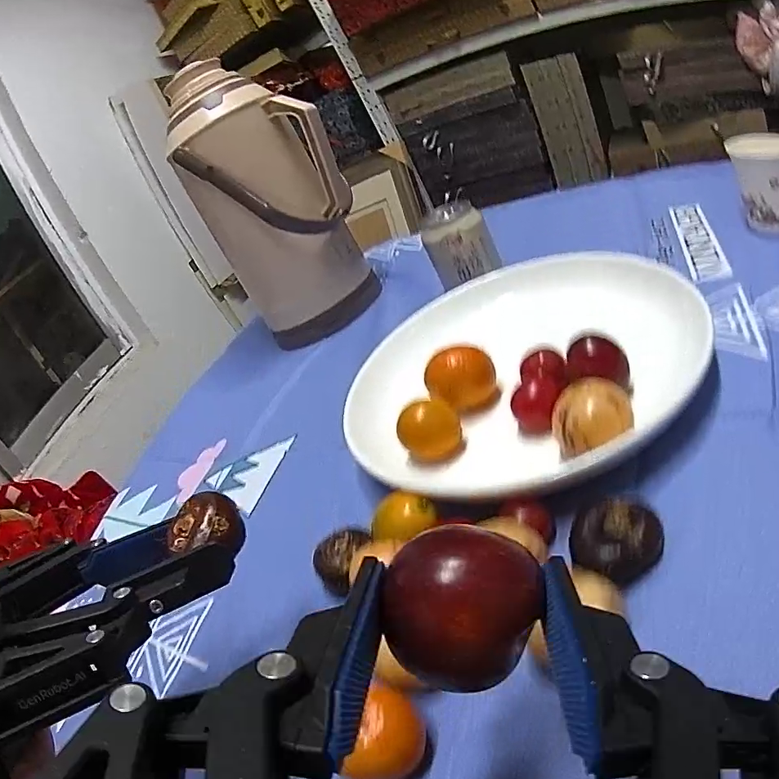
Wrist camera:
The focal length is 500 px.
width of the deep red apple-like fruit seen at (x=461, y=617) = 1.5 in.
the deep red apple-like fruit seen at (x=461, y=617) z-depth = 4.1 in.
